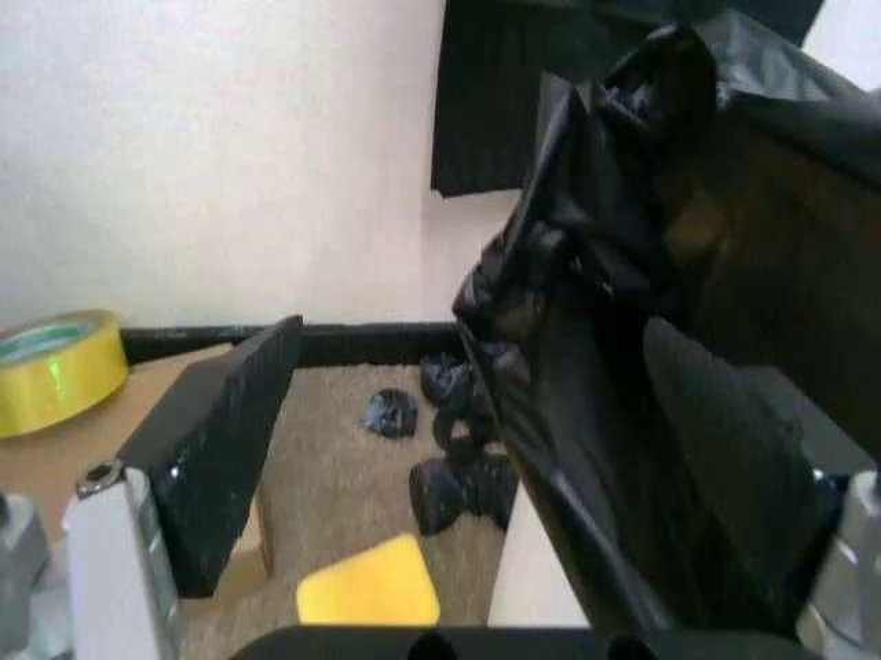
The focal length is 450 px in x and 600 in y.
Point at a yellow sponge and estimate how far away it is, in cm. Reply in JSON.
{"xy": [377, 587], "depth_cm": 39.2}
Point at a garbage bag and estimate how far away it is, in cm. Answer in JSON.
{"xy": [658, 154], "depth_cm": 21.0}
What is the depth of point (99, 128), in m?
0.37
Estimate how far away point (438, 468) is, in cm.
47.9
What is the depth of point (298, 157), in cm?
41.3
